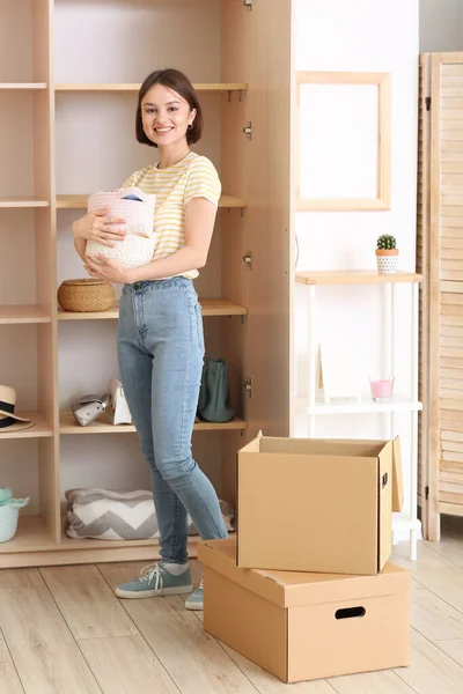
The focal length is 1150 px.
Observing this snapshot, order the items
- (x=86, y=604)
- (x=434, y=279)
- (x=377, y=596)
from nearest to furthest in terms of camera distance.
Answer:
1. (x=377, y=596)
2. (x=86, y=604)
3. (x=434, y=279)

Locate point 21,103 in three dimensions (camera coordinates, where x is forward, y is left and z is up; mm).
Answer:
(4098, 746, 866)

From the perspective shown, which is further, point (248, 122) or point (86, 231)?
point (248, 122)

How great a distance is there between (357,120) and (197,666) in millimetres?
1993

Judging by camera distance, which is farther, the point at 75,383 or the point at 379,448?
the point at 75,383

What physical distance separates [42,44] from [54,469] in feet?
4.62

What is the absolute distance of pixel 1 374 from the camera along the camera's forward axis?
13.8ft

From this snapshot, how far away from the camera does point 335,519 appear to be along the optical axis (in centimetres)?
289

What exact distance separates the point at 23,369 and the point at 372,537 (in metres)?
1.79

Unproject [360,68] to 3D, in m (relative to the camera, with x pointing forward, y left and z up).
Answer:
(4.02, -0.45, 0.97)

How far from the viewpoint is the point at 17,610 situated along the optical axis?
342 cm

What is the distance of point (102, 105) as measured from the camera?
13.7ft

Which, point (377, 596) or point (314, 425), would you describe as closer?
point (377, 596)

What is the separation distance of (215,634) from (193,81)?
2.10 metres

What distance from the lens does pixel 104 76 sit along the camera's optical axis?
13.7 ft

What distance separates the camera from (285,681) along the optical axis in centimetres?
286

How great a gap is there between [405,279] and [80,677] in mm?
1721

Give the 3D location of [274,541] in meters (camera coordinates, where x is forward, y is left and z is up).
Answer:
(2.94, -0.11, -0.50)

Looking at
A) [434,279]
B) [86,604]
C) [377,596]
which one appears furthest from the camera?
[434,279]

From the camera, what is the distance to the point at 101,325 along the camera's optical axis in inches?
168

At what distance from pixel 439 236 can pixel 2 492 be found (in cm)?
176

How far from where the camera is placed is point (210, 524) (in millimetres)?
3316

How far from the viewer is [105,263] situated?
3.16 metres
